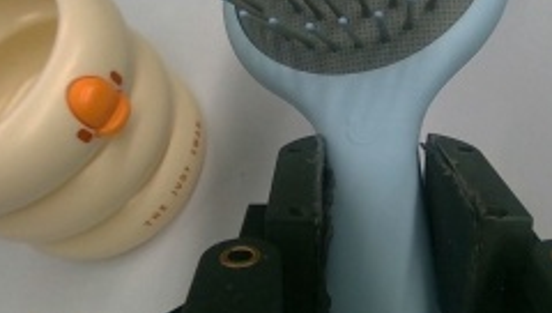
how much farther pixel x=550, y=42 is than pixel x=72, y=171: 43 mm.
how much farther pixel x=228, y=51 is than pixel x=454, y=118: 54 mm.
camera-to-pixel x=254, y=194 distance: 237 mm.
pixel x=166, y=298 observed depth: 230 mm.
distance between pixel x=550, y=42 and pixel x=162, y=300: 215 mm.
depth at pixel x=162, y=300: 230 mm.
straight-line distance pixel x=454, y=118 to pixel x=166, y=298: 153 mm.
